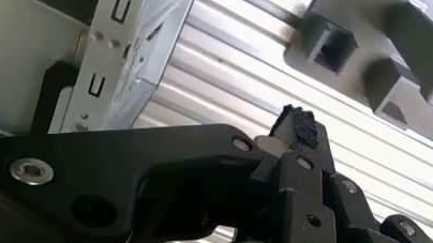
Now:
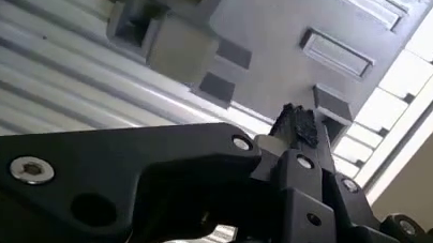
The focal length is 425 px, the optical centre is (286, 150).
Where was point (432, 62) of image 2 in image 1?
out of view
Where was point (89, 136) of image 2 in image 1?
on the gripper
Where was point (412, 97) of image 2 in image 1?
out of view
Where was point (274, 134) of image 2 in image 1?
on the gripper
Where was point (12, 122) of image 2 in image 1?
hidden
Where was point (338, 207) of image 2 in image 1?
on the gripper
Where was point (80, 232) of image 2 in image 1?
on the gripper
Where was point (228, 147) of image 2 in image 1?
on the gripper
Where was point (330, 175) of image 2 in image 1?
on the gripper
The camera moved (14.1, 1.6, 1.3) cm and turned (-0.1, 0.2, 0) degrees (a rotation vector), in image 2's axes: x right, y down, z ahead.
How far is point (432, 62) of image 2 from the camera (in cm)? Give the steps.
In image 1: out of view, so can't triangulate
Depth by eye ~ 35.8 cm
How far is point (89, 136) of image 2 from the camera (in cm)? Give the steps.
In image 1: it moves with the camera, so can't triangulate
Depth by eye ~ 8.4 cm
